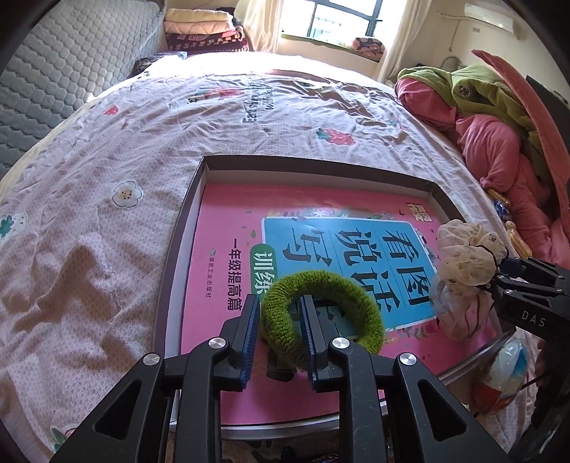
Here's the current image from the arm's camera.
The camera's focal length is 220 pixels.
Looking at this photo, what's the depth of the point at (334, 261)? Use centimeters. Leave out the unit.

17.5

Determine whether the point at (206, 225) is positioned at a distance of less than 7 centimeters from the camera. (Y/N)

N

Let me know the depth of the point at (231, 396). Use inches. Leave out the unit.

4.1

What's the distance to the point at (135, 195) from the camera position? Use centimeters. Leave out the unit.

18.0

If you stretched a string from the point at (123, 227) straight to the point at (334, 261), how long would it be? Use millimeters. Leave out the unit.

187

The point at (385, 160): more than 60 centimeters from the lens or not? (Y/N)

N

